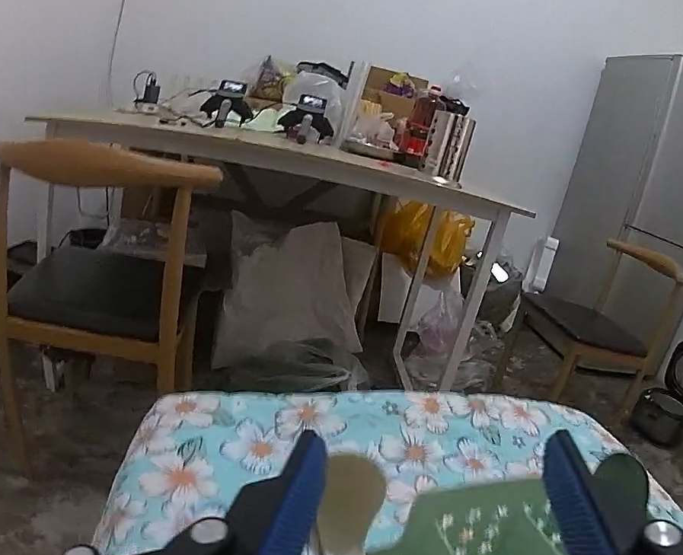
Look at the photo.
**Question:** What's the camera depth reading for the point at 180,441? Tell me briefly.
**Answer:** I'd estimate 39 cm.

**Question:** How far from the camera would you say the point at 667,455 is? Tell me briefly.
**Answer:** I'd estimate 138 cm.

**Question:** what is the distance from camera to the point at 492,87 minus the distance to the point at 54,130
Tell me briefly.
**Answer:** 127 cm, approximately.

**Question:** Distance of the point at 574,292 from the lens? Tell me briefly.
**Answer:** Roughly 208 cm.

